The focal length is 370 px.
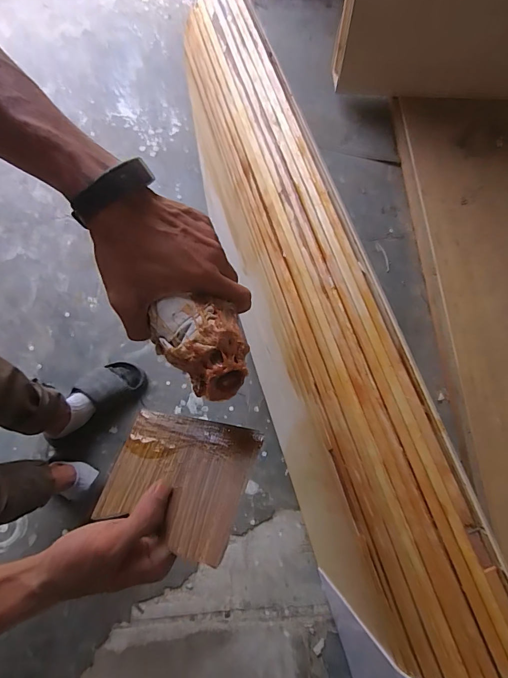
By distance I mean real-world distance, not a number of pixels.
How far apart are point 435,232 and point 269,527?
1.02 m

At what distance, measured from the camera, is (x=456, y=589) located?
33.5 cm

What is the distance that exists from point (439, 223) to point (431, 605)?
1.12 m

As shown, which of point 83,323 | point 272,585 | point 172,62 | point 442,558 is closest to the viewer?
point 442,558

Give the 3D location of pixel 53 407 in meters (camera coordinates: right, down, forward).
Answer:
(-0.438, 0.154, 0.858)

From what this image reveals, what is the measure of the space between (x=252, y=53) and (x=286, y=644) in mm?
1187

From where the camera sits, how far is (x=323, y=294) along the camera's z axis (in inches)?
18.29

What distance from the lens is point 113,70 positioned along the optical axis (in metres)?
1.48

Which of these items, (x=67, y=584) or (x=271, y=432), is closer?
(x=67, y=584)

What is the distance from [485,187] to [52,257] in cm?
141.7

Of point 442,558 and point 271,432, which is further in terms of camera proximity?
point 271,432

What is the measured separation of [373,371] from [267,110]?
1.426 feet

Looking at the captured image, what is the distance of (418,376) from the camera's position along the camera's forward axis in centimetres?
40.4

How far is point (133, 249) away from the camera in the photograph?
0.968ft

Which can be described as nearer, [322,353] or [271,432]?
[322,353]

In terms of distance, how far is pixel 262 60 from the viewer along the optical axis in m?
0.61

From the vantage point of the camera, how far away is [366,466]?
0.41 m

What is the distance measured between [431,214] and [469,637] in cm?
117.1

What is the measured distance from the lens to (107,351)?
1.10m

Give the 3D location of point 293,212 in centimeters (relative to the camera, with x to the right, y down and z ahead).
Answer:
(5.8, -17.4, 50.8)

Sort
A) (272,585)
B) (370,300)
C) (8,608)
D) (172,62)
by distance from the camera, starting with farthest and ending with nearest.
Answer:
(172,62) → (272,585) → (370,300) → (8,608)

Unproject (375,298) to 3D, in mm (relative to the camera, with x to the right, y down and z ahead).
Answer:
(153, -49, 445)

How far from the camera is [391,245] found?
120.7cm
